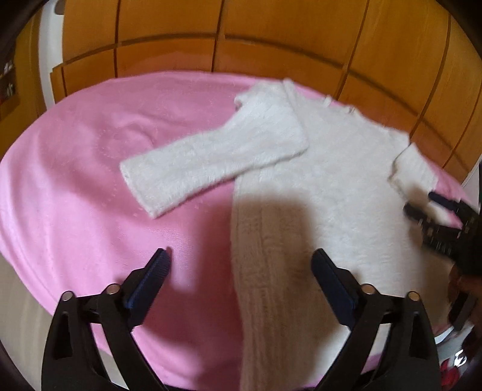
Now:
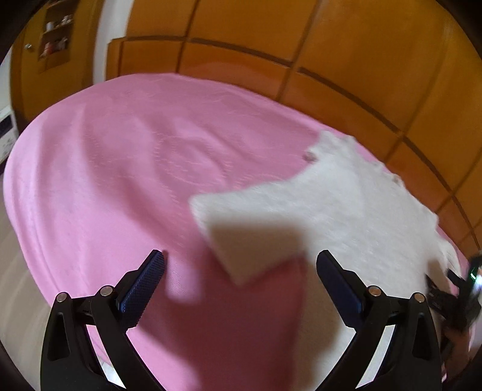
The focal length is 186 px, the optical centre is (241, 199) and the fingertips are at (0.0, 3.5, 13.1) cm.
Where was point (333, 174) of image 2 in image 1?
[262, 112]
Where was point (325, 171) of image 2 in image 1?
[253, 111]
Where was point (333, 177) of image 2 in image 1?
[263, 115]
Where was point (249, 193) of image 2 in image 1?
[172, 147]
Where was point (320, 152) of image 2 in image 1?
[248, 96]
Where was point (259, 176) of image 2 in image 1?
[186, 134]
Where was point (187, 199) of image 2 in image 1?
[119, 168]
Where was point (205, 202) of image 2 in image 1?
[132, 164]
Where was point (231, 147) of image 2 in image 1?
[161, 120]
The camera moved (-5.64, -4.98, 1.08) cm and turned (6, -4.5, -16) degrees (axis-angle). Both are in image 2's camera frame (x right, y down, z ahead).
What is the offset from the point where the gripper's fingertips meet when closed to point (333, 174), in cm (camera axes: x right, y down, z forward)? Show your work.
Match in image 1: (262, 112)
Lens distortion: too large to triangulate
Estimated depth ~ 28.1 cm
Right of the camera ~ 15.3 cm
Down from the camera ~ -4.3 cm
Offset = (right, down, depth) - fingertips = (15.3, -4.3, 28.1) - (0.0, 3.5, 13.1) = (15.3, -7.8, 15.0) cm
Between the fingers? no
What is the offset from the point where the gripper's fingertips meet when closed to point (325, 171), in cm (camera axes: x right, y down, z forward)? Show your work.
Match in image 1: (253, 111)
Lens distortion: too large to triangulate
Estimated depth ~ 27.7 cm
Right of the camera ~ 13.7 cm
Down from the camera ~ -4.7 cm
Offset = (right, down, depth) - fingertips = (13.7, -4.7, 27.7) - (0.0, 3.5, 13.1) = (13.7, -8.2, 14.6) cm
Between the fingers? no
